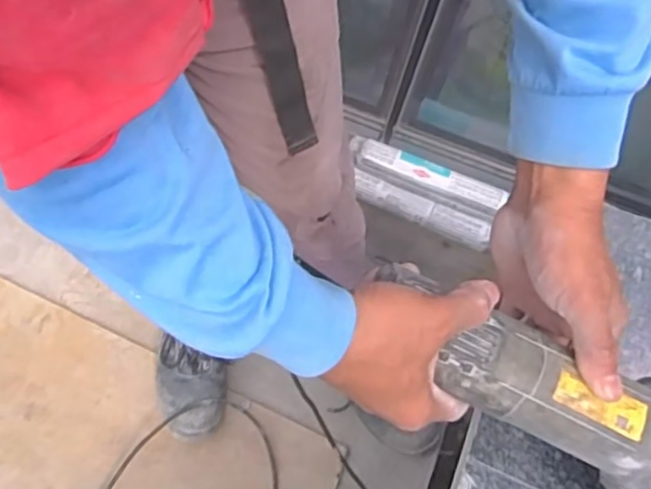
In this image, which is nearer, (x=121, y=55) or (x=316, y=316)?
(x=121, y=55)

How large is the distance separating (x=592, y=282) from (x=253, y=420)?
762 millimetres

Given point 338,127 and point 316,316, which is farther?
point 338,127

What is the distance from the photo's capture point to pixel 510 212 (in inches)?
16.64

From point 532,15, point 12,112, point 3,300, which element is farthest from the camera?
point 3,300

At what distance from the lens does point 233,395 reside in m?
1.060

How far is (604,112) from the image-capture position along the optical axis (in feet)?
1.275

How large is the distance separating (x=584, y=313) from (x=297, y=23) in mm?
320

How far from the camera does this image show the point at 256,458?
104.4cm

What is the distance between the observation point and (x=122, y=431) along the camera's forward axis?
1.029 meters

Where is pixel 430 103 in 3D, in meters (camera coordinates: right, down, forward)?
(0.149, -0.210, 0.966)

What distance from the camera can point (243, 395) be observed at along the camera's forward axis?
106.6cm

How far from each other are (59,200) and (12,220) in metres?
1.057

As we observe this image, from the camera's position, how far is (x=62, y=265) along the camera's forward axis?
114.8 cm

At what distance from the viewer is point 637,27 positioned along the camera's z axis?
0.357m

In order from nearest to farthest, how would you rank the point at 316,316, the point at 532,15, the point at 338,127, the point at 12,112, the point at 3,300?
the point at 12,112
the point at 316,316
the point at 532,15
the point at 338,127
the point at 3,300

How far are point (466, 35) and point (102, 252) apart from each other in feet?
2.215

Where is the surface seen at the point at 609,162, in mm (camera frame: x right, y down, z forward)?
(160, -48, 390)

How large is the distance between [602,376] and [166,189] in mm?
269

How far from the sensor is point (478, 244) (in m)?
1.012

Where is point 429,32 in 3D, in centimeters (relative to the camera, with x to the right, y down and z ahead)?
(12.9, -27.8, 84.7)

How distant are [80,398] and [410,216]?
0.621m
